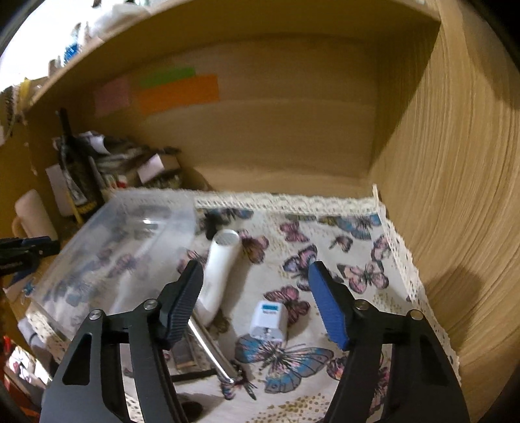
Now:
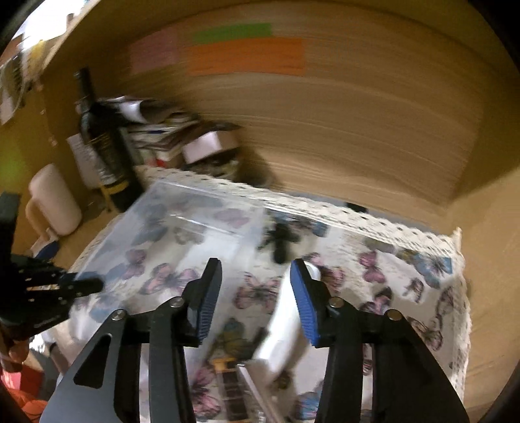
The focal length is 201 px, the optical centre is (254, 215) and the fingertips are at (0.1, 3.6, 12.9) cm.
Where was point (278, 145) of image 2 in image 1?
[210, 160]
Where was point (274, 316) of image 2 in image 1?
[206, 271]
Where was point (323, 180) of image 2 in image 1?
[249, 180]
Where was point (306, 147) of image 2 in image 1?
[230, 156]
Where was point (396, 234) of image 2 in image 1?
[315, 206]
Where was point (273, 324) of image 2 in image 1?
[205, 275]
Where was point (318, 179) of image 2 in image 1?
[245, 180]
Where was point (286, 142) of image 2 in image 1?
[214, 155]
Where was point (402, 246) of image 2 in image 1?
[323, 214]
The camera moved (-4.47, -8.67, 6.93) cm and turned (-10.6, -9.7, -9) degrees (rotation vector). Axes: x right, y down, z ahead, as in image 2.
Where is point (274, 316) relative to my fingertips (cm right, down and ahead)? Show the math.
Same point in image 1: (206, 271)
Lens distortion: too large to triangulate
Depth by eye ≈ 18.1 cm
Right of the camera ≈ 2.0 cm
Down from the camera ≈ 10.0 cm
From the fingertips = (right, down, depth) - fingertips = (2.0, 10.0, 18.1) - (0.1, 3.6, 12.9) = (1.9, 6.4, 5.2) cm
Would the fingertips close on that exact spot? no
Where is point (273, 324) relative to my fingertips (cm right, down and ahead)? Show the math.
Same point in image 1: (205, 275)
Lens distortion: too large to triangulate
Depth by eye ≈ 17.4 cm
Right of the camera ≈ 1.8 cm
Down from the camera ≈ 10.5 cm
From the fingertips = (right, down, depth) - fingertips = (1.8, 10.5, 17.4) - (0.1, 3.6, 12.9) = (1.7, 6.9, 4.5) cm
Would the fingertips close on that exact spot? no
